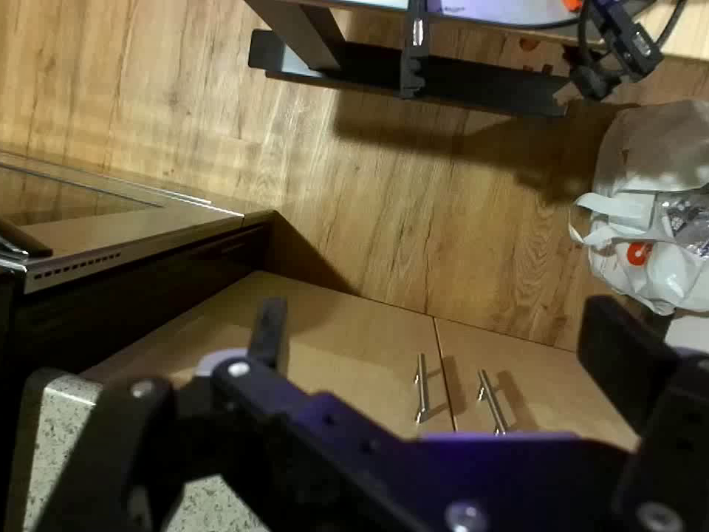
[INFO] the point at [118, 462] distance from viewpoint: 3.4 in
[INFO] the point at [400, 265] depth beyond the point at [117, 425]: 42.2 in
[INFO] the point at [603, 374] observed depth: 5.9 in
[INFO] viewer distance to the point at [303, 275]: 47.1 in
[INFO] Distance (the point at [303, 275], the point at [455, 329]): 13.7 in
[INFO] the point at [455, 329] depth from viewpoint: 43.1 in
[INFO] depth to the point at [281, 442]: 3.6 in
